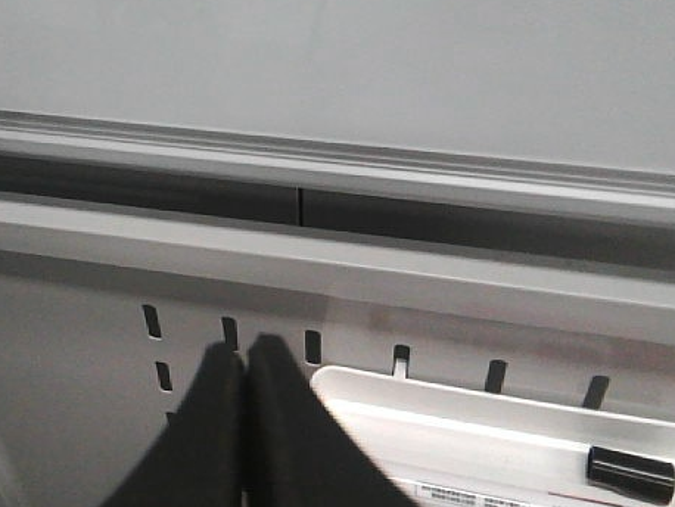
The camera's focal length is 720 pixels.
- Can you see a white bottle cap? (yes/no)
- no
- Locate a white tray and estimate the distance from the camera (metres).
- (507, 451), 0.320m
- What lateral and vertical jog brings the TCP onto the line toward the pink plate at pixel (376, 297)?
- can't see any pink plate
